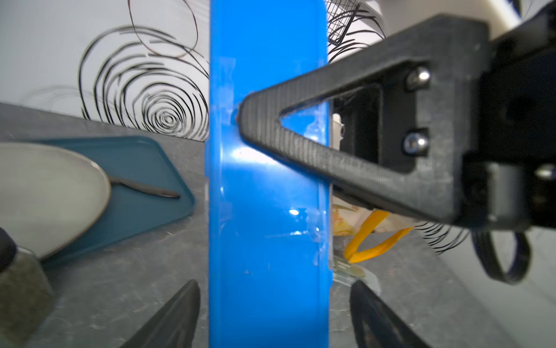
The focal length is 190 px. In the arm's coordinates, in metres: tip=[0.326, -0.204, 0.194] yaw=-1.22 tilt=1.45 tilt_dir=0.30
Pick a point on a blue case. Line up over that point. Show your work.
Blue case: at (267, 210)
Spot straight below the gripper: (276, 286)
Error right in the image ≈ -0.020 m
Error up in the image ≈ 0.005 m
Image right, in the arm's axes = (cos(yaw), sin(yaw)) = (cos(-1.22), sin(-1.22)) = (0.344, -0.939)
Image up, in the arm's axes = (-sin(yaw), cos(yaw)) = (0.939, 0.344)
Move = error right × image right + error up × image up = -0.020 × (0.344, -0.939) + 0.005 × (0.939, 0.344) = (-0.002, 0.020) m
Goal = tip + move = (0.326, -0.204) + (-0.002, 0.020) = (0.324, -0.184) m
Length of the move = √((-0.002)² + 0.020²) = 0.02010 m
Lined up to begin with (within 0.02 m)? 0.02010 ≥ 0.02, so no
